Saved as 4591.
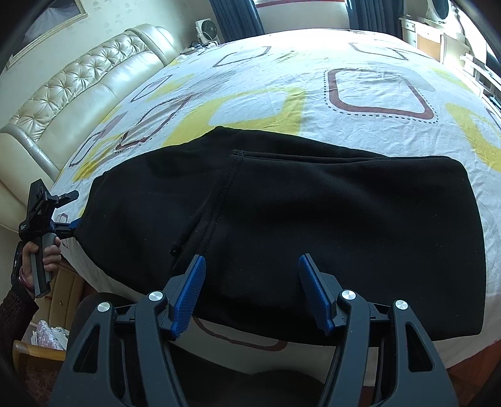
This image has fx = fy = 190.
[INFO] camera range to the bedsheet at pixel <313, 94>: 29 centimetres
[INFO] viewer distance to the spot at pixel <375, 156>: 16 centimetres
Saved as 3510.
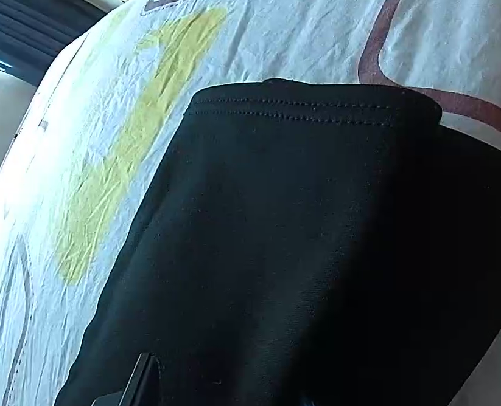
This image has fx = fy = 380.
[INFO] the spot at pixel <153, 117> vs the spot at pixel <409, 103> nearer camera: the spot at pixel <409, 103>
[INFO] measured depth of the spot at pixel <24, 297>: 37 centimetres
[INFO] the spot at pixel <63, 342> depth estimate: 24 centimetres
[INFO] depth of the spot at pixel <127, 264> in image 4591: 18 centimetres
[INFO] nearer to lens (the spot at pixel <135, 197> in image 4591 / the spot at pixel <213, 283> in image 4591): the spot at pixel <213, 283> in image 4591
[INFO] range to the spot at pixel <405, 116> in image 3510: 9 centimetres
